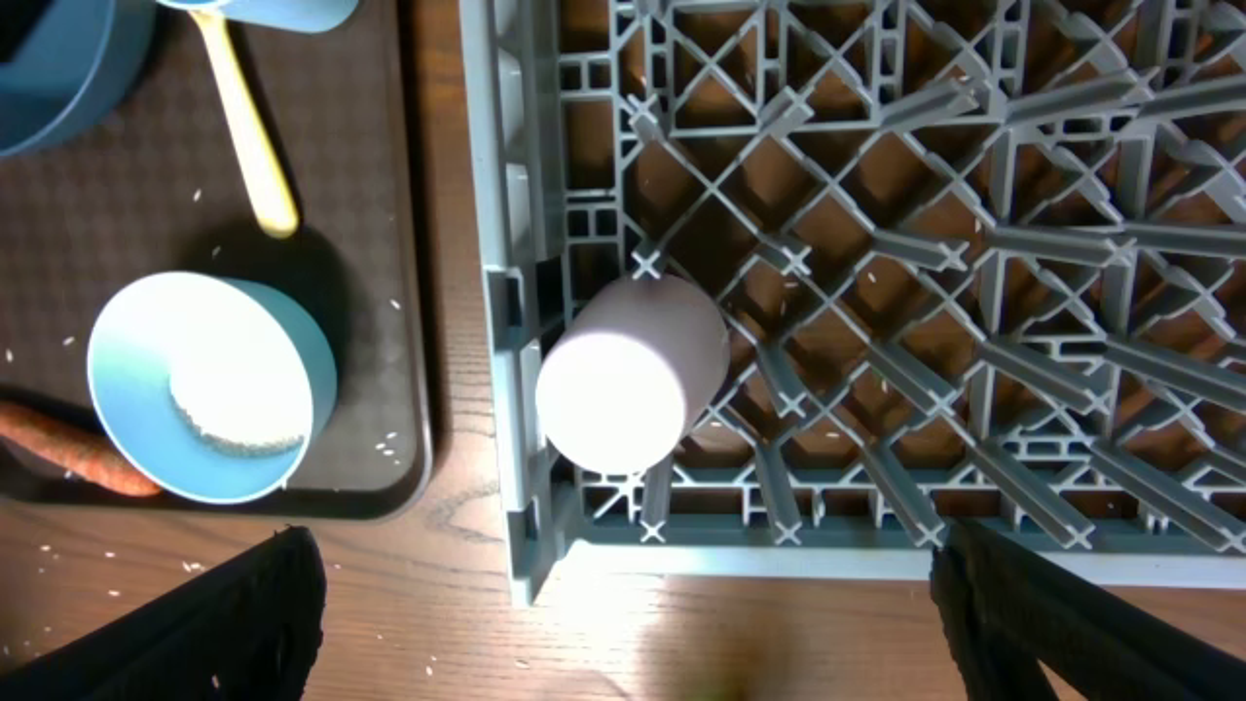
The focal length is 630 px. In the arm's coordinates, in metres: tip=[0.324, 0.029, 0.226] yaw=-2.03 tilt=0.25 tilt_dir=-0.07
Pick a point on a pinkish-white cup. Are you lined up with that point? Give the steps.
Pinkish-white cup: at (623, 380)
Where the gripper would land: (654, 371)
Offset right in the image ≈ -0.011 m
Offset up in the image ≈ -0.003 m
Image right, in the arm's axes = (cos(yaw), sin(yaw)) = (cos(-2.03), sin(-2.03)) = (-0.443, -0.896)
Image up, in the arm's axes = (-sin(yaw), cos(yaw)) = (0.896, -0.443)
Move = offset right × image right + offset up × image up = -0.011 × (-0.443, -0.896) + (-0.003) × (0.896, -0.443) = (0.002, 0.011) m
Goal = tip + move = (0.324, 0.029) + (0.002, 0.011) = (0.326, 0.040) m
Distance to move = √(0.002² + 0.011²) = 0.011 m
Lined up (within 0.02 m)? 0.011 < 0.02, so yes
